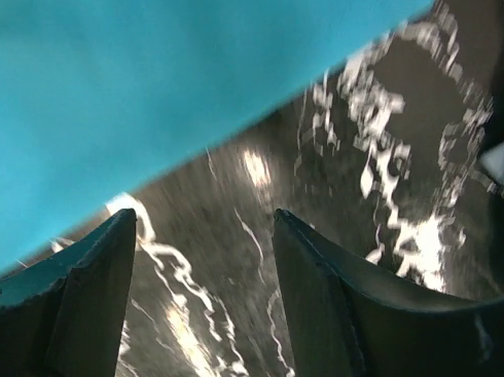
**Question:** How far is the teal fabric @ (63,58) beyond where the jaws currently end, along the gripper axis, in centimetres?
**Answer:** 7.1 cm

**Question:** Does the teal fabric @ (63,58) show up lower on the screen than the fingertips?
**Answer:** no

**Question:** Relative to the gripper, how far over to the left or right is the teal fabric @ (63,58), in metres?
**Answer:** 0.062 m to the left

